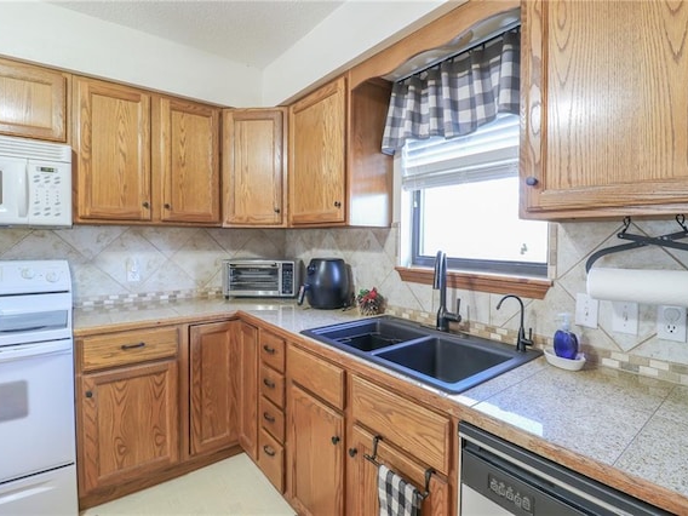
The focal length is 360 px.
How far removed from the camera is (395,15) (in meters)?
1.49

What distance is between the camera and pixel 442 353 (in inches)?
60.5

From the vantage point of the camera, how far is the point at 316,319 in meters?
1.90

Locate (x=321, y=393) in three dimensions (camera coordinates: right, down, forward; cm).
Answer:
(-9, 54, 146)

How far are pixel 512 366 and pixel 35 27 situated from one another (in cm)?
266

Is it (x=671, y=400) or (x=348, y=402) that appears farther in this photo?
(x=348, y=402)

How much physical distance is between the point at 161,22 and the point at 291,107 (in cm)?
81

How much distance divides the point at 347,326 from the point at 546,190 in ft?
3.50

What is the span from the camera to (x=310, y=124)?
210cm

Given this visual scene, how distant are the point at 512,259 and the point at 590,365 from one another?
500 millimetres

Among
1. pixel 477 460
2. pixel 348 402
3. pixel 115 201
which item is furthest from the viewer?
pixel 115 201

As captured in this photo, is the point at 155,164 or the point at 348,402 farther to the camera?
the point at 155,164

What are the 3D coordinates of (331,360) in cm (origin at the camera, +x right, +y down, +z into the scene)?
(-5, 40, 141)

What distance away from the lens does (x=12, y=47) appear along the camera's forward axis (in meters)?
1.79

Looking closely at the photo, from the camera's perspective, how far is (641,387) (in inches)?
40.0

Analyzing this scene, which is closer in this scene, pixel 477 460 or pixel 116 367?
pixel 477 460

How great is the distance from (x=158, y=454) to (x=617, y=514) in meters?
2.06

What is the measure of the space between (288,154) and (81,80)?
113 cm

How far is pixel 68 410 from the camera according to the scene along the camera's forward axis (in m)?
1.70

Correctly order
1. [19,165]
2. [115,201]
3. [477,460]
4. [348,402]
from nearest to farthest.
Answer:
[477,460]
[348,402]
[19,165]
[115,201]

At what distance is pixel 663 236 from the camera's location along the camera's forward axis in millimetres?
1042

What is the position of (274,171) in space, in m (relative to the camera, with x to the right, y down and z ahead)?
(-0.44, -0.56, 2.34)

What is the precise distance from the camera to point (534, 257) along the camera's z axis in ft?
4.83
